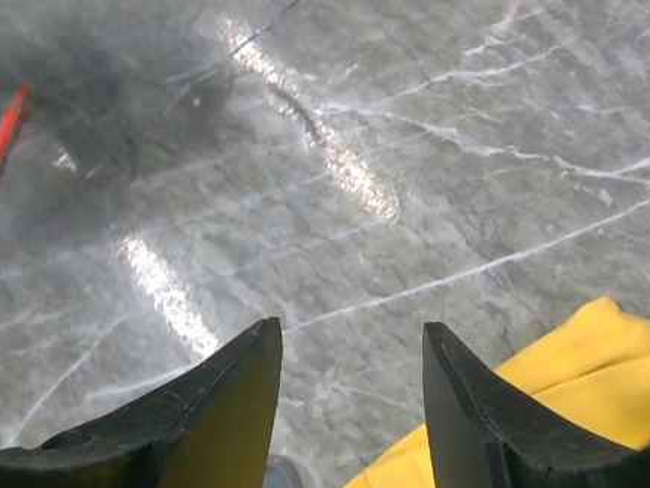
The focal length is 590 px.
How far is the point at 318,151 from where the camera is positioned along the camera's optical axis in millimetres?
328

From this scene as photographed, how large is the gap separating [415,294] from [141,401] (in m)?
0.228

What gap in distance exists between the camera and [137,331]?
328mm

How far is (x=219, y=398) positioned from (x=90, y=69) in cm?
31.2

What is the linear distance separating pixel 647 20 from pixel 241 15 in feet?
0.745

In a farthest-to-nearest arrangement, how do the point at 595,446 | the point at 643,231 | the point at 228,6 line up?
the point at 228,6
the point at 643,231
the point at 595,446

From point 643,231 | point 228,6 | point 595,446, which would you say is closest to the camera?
point 595,446

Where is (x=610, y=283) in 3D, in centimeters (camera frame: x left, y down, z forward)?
(-14.9, 2.1, 29.5)

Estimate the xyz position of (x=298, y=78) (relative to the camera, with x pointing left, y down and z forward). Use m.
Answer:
(0.014, -0.093, 0.335)

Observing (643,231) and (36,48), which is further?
(36,48)

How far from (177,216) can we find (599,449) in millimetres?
293

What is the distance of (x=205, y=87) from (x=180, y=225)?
0.263 ft

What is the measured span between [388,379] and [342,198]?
10.0cm

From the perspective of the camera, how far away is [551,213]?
305 millimetres

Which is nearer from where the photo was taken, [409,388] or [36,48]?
[409,388]

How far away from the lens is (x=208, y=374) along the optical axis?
106 millimetres

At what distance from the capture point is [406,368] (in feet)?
0.999

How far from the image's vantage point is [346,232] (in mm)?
319

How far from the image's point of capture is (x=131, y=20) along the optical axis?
1.166 ft

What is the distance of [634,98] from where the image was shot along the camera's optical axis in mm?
307

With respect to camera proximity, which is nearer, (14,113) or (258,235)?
(258,235)

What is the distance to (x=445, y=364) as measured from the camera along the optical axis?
109mm

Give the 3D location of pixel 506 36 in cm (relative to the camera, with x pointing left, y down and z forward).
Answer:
(-10.1, -11.5, 32.2)
